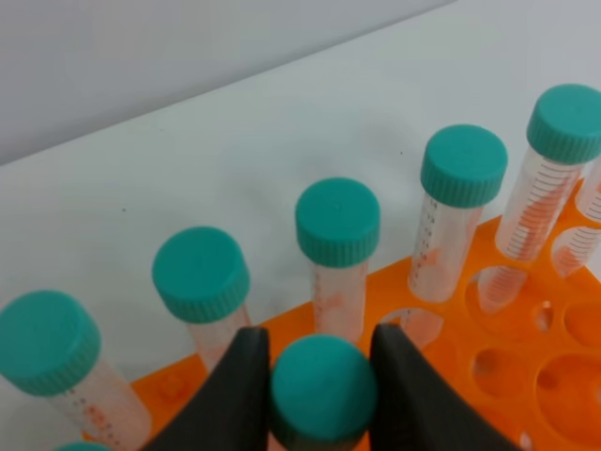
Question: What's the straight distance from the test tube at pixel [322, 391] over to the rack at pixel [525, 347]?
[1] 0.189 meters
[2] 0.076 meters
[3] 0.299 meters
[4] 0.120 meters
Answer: 4

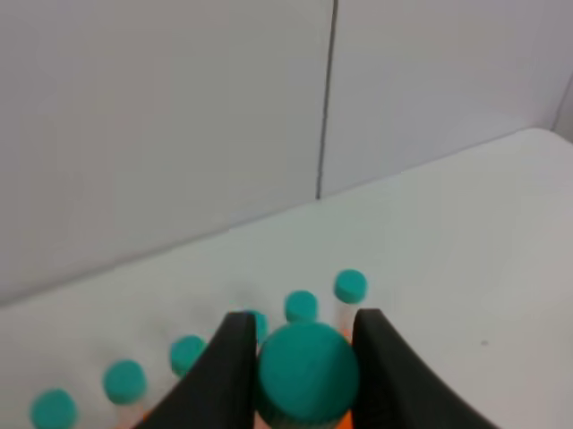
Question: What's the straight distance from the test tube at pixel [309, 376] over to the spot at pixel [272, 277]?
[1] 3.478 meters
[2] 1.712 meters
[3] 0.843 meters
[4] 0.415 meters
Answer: 4

